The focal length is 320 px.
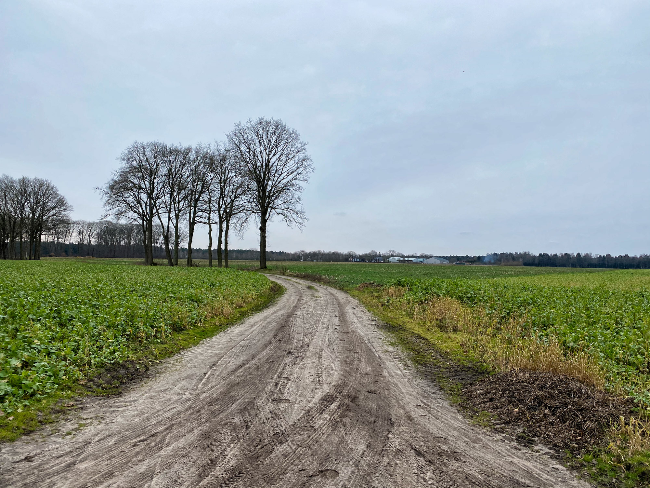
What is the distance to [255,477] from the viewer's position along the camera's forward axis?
3.26 m

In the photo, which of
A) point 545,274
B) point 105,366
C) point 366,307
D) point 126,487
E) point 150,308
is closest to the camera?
point 126,487

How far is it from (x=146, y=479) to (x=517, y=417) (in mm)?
5126

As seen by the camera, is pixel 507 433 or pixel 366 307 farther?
pixel 366 307

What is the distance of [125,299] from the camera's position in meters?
11.0

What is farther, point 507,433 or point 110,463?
point 507,433

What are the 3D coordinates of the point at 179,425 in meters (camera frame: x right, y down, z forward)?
(-1.98, 2.45, 4.30)

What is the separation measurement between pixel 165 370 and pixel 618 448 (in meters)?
7.52

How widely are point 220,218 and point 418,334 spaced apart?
3784 cm

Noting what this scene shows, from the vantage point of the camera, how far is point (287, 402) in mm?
5117

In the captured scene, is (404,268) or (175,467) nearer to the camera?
(175,467)

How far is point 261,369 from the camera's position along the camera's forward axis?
675cm

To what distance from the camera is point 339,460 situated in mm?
3609

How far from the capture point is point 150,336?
8594 millimetres

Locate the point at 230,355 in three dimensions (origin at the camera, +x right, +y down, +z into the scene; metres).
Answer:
(-2.30, 2.71, 7.77)

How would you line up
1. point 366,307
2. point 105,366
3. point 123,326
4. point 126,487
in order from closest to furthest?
point 126,487, point 105,366, point 123,326, point 366,307

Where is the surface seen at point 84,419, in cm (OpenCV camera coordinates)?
(-335, 245, 444)

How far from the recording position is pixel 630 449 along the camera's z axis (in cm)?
383

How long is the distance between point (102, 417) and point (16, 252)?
89307mm

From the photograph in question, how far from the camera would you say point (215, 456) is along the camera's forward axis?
142 inches

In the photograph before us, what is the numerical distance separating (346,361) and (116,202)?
150 feet

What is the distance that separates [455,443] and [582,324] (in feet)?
23.7

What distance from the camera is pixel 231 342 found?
356 inches
